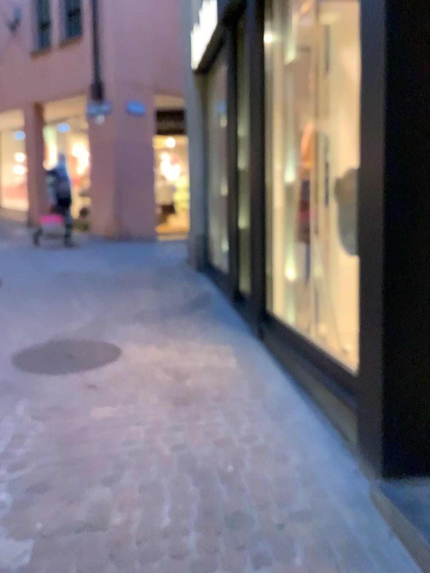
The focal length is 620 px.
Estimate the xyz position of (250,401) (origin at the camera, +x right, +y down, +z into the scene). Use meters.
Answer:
(0.19, 0.61, 3.33)

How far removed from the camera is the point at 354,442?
2.68 metres

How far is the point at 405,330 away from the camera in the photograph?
232 cm

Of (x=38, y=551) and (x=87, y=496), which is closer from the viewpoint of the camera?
(x=38, y=551)

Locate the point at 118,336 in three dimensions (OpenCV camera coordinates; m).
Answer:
(-0.73, 0.38, 4.73)

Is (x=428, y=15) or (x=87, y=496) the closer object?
(x=428, y=15)

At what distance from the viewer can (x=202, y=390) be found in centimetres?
352

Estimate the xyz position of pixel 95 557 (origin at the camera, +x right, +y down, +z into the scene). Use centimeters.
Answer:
(-39, 88, 208)

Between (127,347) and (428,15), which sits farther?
(127,347)

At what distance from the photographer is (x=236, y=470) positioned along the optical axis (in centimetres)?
258

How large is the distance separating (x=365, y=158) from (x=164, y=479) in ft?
4.86

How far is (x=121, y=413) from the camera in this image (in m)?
3.22

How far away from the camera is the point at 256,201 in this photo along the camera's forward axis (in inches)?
176

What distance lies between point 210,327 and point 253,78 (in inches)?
75.1

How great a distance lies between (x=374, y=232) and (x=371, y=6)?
0.84 metres

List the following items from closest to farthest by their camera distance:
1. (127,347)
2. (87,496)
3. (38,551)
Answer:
(38,551)
(87,496)
(127,347)

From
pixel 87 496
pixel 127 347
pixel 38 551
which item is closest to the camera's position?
pixel 38 551

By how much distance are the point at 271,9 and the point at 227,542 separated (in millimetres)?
3364

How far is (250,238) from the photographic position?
4.58 metres

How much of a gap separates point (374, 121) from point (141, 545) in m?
1.68

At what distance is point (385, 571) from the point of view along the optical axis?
6.43 feet

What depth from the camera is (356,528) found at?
7.14 feet

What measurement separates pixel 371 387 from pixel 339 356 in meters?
0.93
